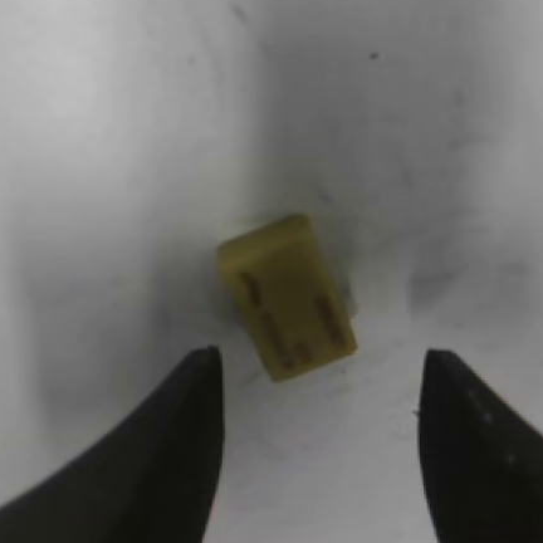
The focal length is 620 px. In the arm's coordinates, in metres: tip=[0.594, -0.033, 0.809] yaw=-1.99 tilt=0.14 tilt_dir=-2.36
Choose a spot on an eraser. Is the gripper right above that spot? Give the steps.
Eraser: pixel (287, 296)
Going straight down, the gripper lands at: (306, 336)
Error right in the picture ~ -0.004 m
Error up in the picture ~ 0.010 m
Picture right, in the arm's axes = (cos(yaw), sin(yaw)) = (cos(-1.99), sin(-1.99)) = (-0.407, -0.913)
Picture up, in the arm's axes = (-sin(yaw), cos(yaw)) = (0.913, -0.407)
Move = error right * picture right + error up * picture up = -0.004 * (-0.407, -0.913) + 0.010 * (0.913, -0.407) = (0.011, 0.000) m
Goal = tip + move = (0.594, -0.033) + (0.011, 0.000) = (0.605, -0.033) m
Length of the move = sqrt(0.011**2 + 0.000**2) = 0.011 m
Lined up (within 0.02 m)? 0.011 < 0.02, so yes
